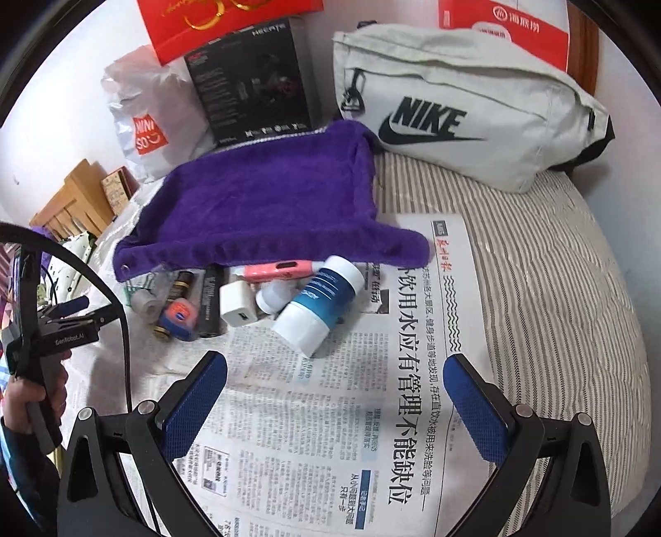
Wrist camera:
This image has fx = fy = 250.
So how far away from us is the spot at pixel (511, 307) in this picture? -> 18.3 centimeters, roughly.
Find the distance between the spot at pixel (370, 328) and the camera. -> It's about 19.5 centimeters away.
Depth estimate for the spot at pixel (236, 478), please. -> Approximately 13.6 centimeters.
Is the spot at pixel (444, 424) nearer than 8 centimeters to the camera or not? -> no
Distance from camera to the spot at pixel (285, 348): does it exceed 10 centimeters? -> yes
